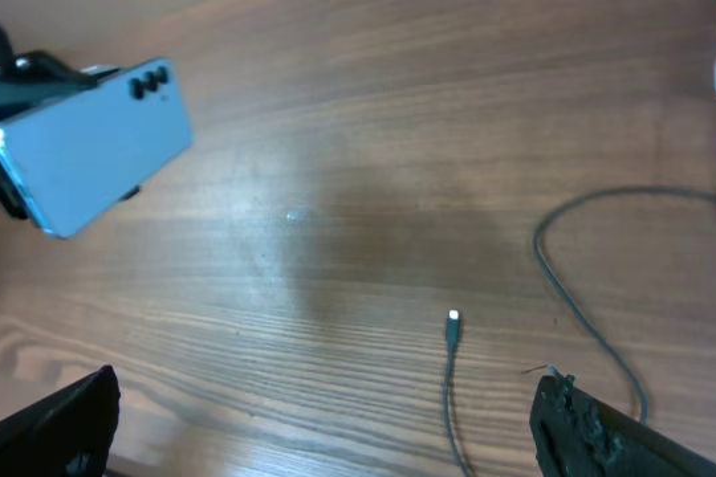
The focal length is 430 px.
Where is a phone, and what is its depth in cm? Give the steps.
Position in the image: (81, 147)
Opposite edges: (76, 94), (120, 199)
Size in pixels = sqrt((120 - 76)^2 + (199 - 94)^2) = 114 px
Physical size ≈ 6.7 cm
Depth = focal length * physical size / size in pixels = 430 * 6.7 / 114 = 25.3 cm
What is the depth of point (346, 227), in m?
0.503
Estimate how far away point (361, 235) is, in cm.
49.2
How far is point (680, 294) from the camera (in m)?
0.352
